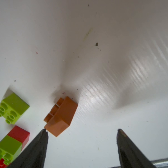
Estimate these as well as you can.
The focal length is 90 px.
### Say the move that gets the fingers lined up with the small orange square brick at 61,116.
Left 2.2 centimeters and up 1.1 centimeters.

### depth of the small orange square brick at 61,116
Approximately 10.2 centimeters.

